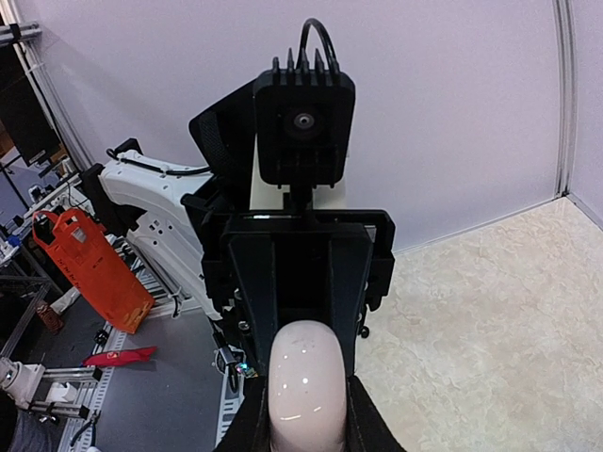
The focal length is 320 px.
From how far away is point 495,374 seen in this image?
15.09 inches

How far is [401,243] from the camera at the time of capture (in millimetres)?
710

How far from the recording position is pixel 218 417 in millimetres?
481

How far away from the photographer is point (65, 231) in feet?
1.929

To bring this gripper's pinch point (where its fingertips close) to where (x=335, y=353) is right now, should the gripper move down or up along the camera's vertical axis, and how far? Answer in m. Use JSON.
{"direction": "up", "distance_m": 0.018}

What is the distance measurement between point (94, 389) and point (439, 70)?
1028 millimetres

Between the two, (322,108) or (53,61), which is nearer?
(322,108)

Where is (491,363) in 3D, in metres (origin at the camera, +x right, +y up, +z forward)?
(0.287, -0.210, 0.400)

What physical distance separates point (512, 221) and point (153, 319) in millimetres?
900

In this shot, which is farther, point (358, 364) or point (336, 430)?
point (358, 364)

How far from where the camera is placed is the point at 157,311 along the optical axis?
0.773 m

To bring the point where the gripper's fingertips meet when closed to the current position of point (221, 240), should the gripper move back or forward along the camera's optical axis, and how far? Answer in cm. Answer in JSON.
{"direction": "forward", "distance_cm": 5.4}

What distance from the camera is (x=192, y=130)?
0.222m

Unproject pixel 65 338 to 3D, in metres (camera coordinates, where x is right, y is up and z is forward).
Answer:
(-2.061, -0.987, 2.144)

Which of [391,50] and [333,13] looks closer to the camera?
[333,13]

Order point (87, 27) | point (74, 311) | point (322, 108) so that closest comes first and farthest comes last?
point (322, 108) → point (87, 27) → point (74, 311)

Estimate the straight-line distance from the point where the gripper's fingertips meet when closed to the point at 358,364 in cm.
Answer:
44.4

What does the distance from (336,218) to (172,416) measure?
0.566 meters

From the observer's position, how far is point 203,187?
11.58 inches

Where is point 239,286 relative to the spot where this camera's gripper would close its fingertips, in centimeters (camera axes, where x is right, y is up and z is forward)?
(-2.7, 2.7, 3.5)

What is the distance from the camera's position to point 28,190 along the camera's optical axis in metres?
3.099

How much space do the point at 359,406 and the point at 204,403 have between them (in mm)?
559

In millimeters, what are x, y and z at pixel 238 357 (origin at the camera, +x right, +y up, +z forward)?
(-112, -231, 522)

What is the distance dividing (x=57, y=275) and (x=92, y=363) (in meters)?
3.120

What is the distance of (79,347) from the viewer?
2.001m

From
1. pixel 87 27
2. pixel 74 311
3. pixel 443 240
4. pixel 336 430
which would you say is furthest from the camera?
pixel 74 311

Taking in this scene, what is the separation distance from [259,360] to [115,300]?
749mm
